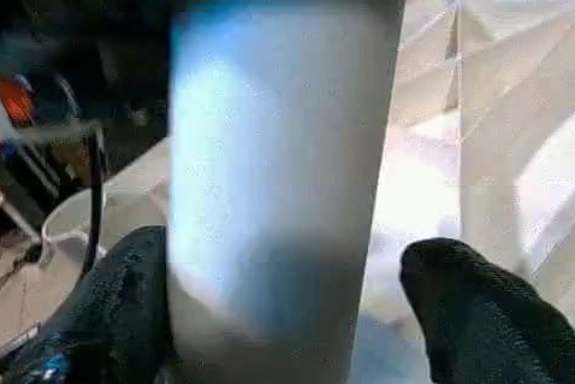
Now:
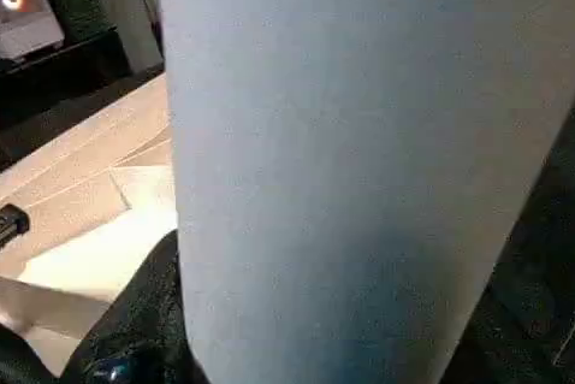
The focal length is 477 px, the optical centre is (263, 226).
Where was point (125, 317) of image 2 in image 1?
on the gripper
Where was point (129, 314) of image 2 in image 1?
on the gripper
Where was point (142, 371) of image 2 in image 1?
on the gripper
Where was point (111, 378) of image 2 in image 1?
on the gripper
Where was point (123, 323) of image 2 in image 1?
on the gripper
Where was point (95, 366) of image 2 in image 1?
on the gripper
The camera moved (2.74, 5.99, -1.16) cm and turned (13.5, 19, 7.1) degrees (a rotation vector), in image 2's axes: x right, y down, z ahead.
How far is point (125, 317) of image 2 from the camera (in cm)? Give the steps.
Match in image 1: it moves with the camera, so can't triangulate
Estimated depth ~ 7.5 cm
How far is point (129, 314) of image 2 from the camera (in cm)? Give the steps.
Match in image 1: it moves with the camera, so can't triangulate
Estimated depth ~ 7.5 cm
